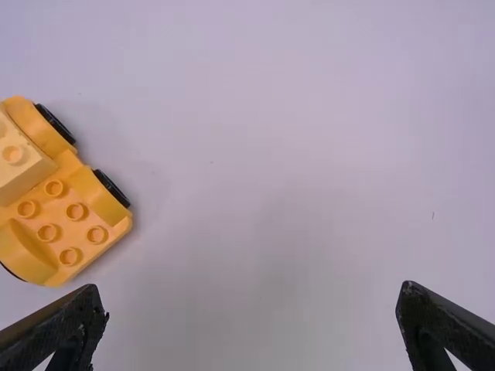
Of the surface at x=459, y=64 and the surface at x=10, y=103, the surface at x=10, y=103 is higher.
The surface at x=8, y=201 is one inch above the table.
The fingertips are four inches off the table.
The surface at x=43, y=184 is one inch above the table.
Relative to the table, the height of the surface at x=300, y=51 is zero inches.
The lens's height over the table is seven inches.
